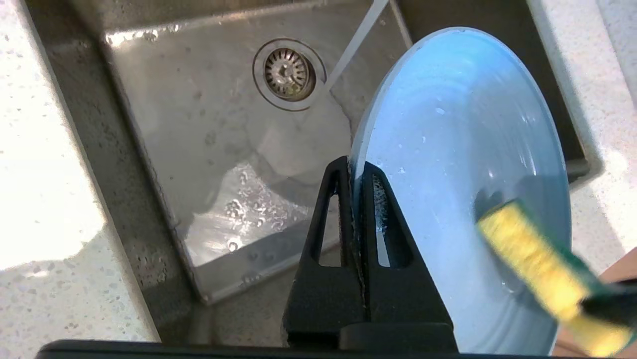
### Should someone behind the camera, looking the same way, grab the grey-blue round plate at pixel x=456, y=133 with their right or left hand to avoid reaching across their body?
right

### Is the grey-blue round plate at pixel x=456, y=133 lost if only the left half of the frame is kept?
yes

